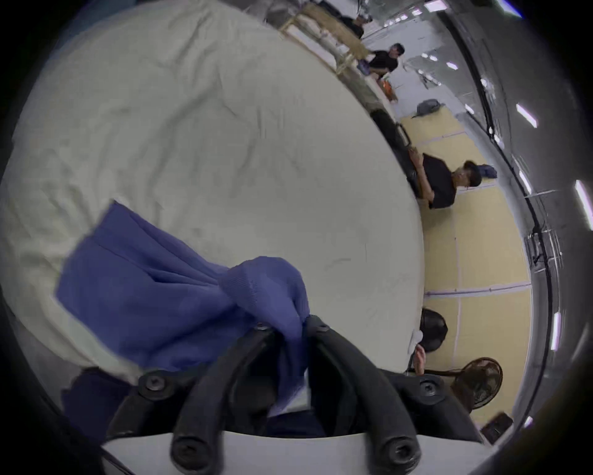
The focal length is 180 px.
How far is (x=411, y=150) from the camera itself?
1.018 metres

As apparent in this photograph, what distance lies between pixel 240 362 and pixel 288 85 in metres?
0.482

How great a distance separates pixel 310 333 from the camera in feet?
0.272

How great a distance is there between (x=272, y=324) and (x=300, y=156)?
29.2cm

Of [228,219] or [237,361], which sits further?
[228,219]

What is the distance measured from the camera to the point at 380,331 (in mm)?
431

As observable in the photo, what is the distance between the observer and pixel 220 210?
0.196m

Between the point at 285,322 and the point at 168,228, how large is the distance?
15.4 centimetres

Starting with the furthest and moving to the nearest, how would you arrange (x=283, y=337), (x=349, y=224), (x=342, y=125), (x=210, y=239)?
(x=342, y=125), (x=349, y=224), (x=210, y=239), (x=283, y=337)

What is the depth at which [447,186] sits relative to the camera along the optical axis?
3.342 ft

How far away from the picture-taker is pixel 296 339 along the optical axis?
90 mm

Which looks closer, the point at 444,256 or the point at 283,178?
the point at 283,178

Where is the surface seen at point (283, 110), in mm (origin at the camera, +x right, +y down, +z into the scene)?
(-25, -255, 290)

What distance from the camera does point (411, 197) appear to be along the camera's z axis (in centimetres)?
95.6

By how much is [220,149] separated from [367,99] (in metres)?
1.866

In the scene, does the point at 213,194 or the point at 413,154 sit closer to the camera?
the point at 213,194

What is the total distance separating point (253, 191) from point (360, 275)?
294mm

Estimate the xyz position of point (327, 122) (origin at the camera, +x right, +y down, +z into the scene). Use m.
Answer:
(0.081, -0.301, 0.388)

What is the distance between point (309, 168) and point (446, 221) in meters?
1.579

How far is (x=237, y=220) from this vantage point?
210 mm

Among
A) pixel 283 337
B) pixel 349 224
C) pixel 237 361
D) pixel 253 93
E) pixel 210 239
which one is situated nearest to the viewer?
pixel 237 361

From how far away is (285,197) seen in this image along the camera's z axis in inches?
10.45

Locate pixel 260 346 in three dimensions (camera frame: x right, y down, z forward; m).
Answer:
(-0.017, 0.052, 0.073)
